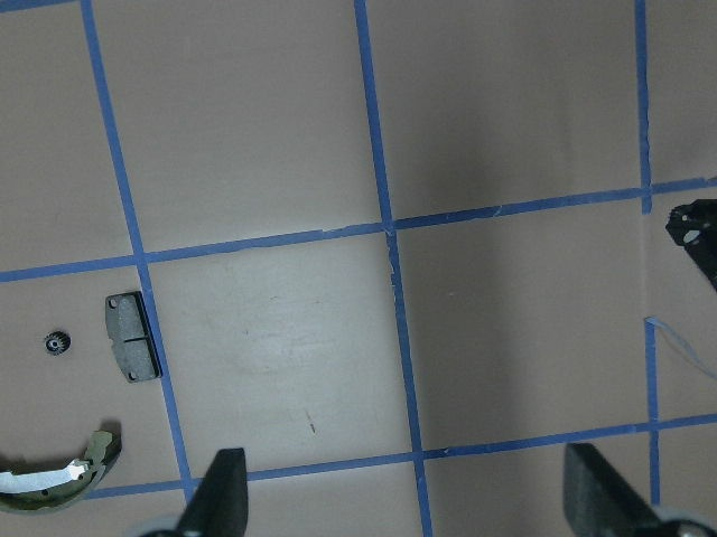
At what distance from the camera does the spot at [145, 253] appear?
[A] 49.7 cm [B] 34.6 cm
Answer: A
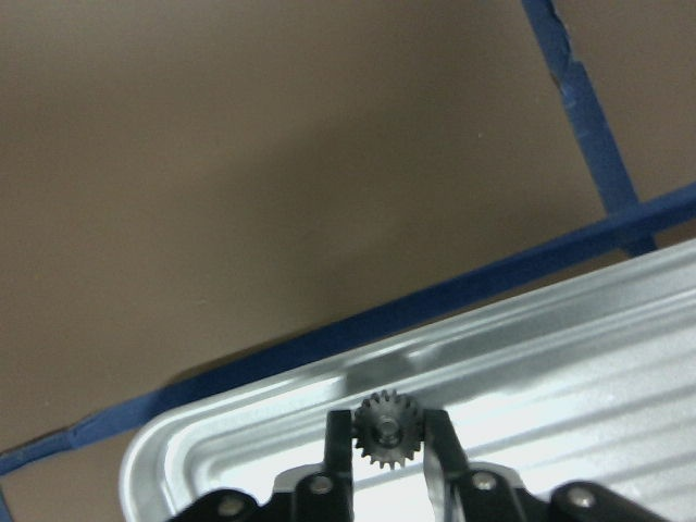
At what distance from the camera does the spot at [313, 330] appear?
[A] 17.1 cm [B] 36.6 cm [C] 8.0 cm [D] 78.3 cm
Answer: A
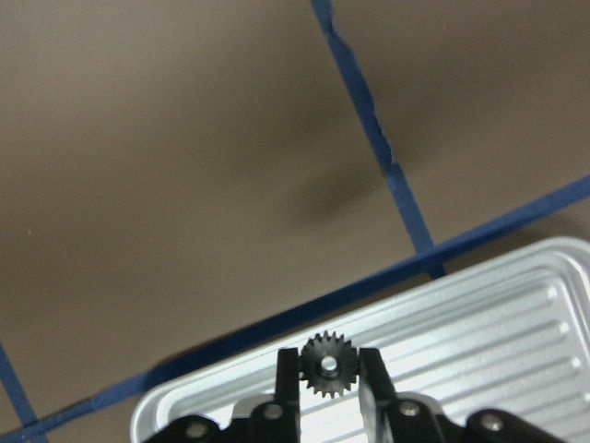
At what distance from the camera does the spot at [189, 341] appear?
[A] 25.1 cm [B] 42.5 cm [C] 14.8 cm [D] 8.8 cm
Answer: A
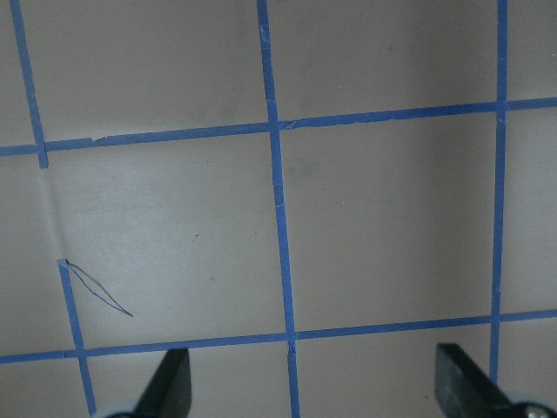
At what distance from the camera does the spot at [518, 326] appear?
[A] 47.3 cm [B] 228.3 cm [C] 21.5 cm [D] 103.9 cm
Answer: A
